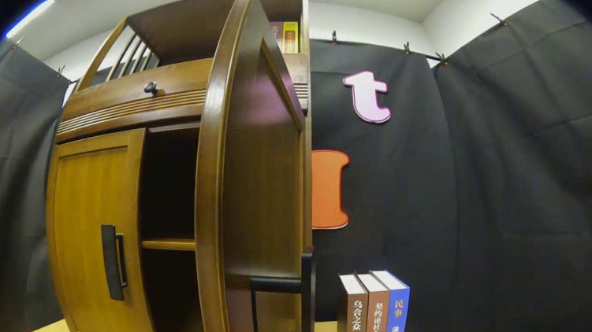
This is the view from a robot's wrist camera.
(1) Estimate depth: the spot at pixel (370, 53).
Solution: The camera is 109.1 cm from the spot at pixel (370, 53).
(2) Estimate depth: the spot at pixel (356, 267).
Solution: The camera is 85.3 cm from the spot at pixel (356, 267).
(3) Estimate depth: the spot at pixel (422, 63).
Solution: The camera is 107.4 cm from the spot at pixel (422, 63).
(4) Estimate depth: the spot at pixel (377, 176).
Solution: The camera is 93.0 cm from the spot at pixel (377, 176).
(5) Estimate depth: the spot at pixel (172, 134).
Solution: The camera is 43.1 cm from the spot at pixel (172, 134).
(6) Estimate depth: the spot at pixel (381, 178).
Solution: The camera is 92.6 cm from the spot at pixel (381, 178).
